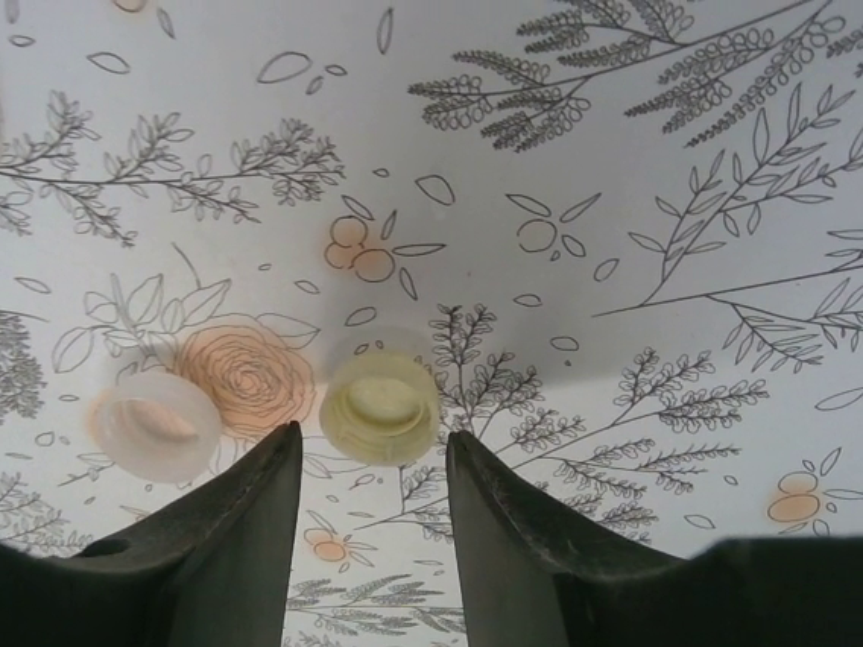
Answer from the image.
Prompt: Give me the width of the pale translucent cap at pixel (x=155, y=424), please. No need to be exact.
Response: 0.03 metres.

